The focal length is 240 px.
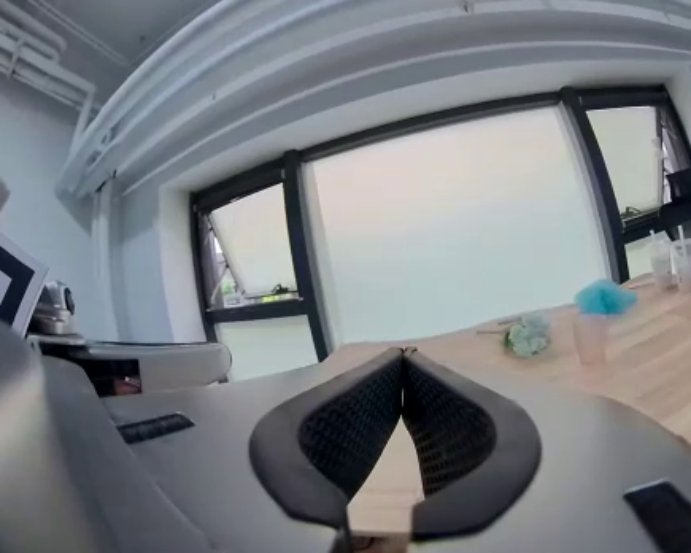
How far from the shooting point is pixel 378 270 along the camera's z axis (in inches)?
50.20

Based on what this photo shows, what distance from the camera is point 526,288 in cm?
100.3

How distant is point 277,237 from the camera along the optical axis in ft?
5.218

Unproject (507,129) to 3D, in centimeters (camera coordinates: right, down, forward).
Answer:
(84.6, -77.6, 92.5)

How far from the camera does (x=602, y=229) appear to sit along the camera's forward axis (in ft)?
2.533

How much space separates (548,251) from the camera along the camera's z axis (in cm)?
93.6

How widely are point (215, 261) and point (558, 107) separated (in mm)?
2506

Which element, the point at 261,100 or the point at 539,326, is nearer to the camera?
the point at 539,326

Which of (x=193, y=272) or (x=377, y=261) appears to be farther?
(x=193, y=272)

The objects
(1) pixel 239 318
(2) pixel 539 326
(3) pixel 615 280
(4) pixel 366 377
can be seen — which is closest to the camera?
(4) pixel 366 377

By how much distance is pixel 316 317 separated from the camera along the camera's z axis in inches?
51.83

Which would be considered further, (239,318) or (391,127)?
(239,318)

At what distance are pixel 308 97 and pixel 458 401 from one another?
4.177 ft

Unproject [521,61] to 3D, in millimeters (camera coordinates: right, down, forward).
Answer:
(724, -923, 583)

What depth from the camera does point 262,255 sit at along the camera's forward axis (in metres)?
1.667

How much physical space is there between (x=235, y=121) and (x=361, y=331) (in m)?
1.337

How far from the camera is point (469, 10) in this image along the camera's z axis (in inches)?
19.33

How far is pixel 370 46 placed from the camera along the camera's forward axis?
76.9 cm

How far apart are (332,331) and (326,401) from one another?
135.7cm

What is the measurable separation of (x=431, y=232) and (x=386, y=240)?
0.786 ft

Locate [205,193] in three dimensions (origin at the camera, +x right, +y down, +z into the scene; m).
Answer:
(-1.029, -0.550, 1.613)

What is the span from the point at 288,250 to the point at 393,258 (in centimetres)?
71.0

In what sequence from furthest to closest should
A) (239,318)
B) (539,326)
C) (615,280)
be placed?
(239,318) > (615,280) > (539,326)
